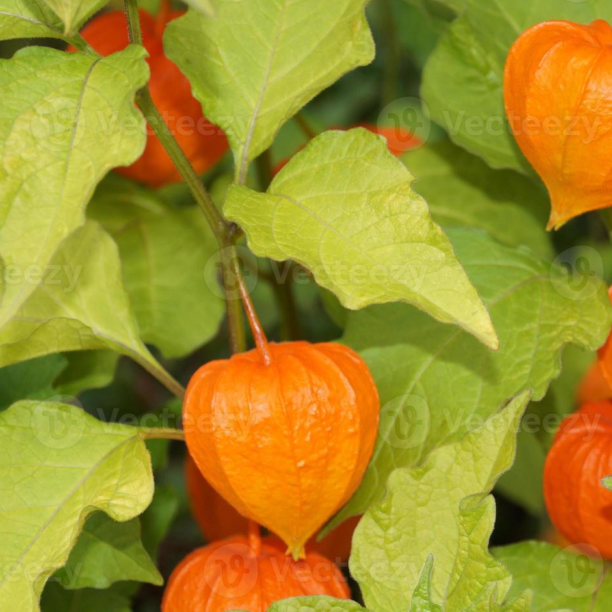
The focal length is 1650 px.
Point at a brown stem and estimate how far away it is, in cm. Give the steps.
Location: (254, 323)
Edge pixels: (239, 278), (268, 365)
Apparent size = sqrt((268 - 239)**2 + (365 - 278)**2) = 92 px
Actual size ~ 2.2 cm
Distance = focal length * actual size / apparent size = 1650 * 2.2 / 92 = 39.5 cm
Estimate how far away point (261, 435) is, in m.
0.376
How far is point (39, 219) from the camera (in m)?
0.346
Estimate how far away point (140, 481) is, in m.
0.399
